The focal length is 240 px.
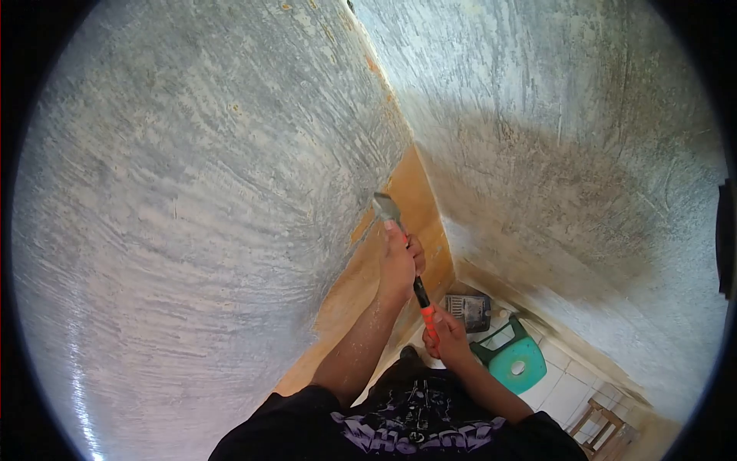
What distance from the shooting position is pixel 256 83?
15.6 centimetres

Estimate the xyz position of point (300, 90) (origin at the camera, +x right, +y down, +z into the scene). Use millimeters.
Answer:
(-73, -147, 193)

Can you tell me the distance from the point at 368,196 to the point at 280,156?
17.0 centimetres

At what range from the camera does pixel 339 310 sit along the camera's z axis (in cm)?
49.9

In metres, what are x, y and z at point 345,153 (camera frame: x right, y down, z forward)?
(-0.036, -0.109, 0.285)

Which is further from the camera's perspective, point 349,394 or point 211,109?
point 349,394

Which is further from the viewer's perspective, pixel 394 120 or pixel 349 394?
pixel 349 394

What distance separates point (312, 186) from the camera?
0.27 m

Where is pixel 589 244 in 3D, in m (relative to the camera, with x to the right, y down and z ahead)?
(0.309, 0.007, 0.232)

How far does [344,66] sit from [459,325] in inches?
17.09

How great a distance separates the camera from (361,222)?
39.1 cm

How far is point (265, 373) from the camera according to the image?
1.301 feet

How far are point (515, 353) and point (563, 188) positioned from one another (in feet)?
2.79

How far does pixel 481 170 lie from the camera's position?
31.6 cm

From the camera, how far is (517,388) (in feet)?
2.50

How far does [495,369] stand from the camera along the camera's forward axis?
2.587 ft

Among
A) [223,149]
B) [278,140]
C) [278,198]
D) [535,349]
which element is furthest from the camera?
[535,349]

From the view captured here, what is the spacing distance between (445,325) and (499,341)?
3.668 ft

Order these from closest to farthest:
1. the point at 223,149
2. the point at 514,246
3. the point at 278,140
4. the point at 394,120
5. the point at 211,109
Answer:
the point at 211,109, the point at 223,149, the point at 278,140, the point at 394,120, the point at 514,246

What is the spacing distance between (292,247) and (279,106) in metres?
0.18

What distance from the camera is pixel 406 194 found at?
44.7 cm

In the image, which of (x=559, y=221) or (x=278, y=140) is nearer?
(x=278, y=140)

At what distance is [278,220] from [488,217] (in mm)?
389
